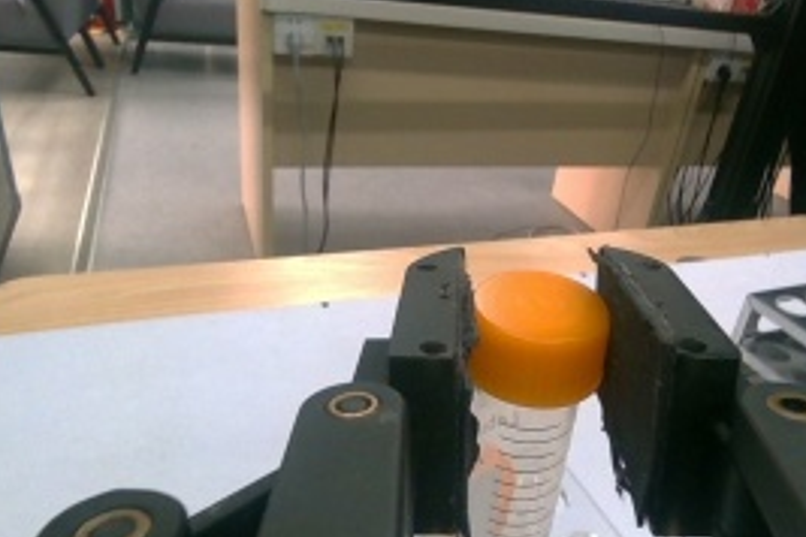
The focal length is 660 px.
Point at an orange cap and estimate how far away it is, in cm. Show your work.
Position in the image: (538, 357)
Endpoints: (482, 336), (605, 342)
Span in the image = √((605 - 482)² + (342 - 336)²) = 123 px
Actual span ≈ 1.8 cm
Distance from the camera = focal length × actual span / span in the image = 660 × 1.8 / 123 = 9.7 cm
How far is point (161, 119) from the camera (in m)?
2.841
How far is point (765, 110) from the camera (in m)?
1.471
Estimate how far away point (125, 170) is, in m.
2.288
